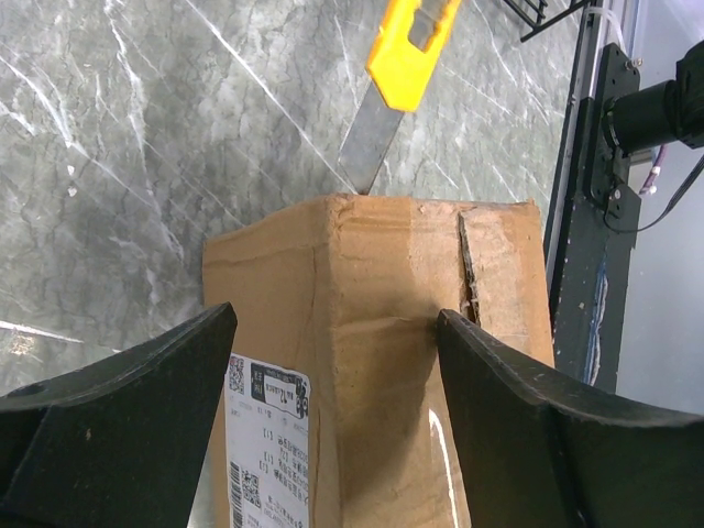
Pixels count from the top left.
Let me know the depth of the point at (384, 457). 13 centimetres.
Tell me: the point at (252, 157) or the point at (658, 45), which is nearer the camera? The point at (252, 157).
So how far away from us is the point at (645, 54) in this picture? 55 centimetres.
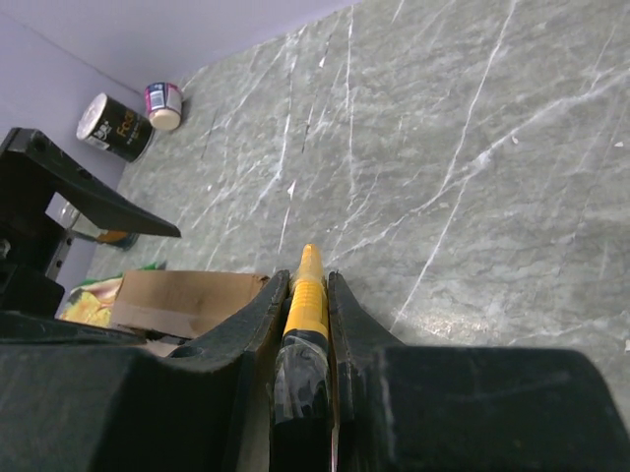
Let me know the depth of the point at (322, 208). 46 centimetres.
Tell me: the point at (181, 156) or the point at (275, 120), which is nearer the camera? The point at (275, 120).
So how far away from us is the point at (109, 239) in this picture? 66 centimetres.
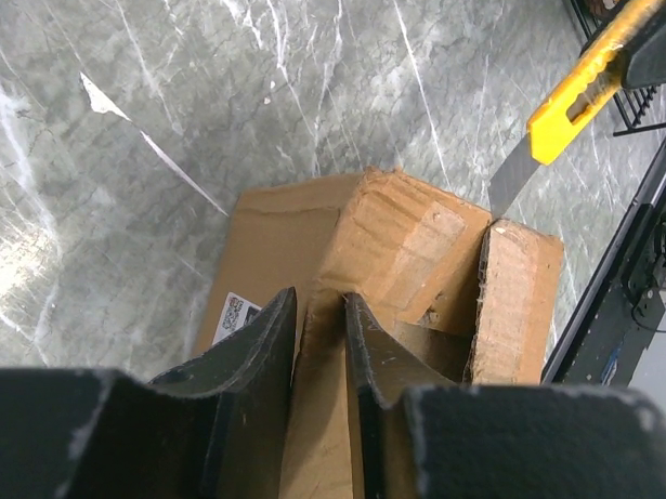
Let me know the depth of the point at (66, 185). 21 centimetres.
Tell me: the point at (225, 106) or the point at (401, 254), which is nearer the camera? The point at (401, 254).
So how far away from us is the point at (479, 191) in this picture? 36 centimetres.
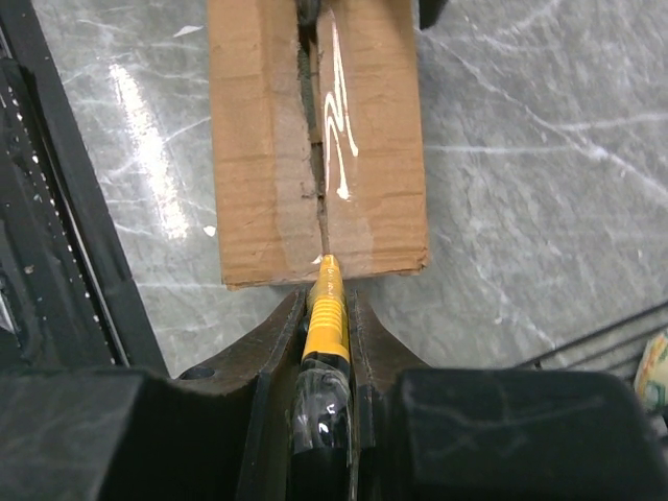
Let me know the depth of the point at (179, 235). 35 centimetres.
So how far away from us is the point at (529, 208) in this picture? 37 centimetres.
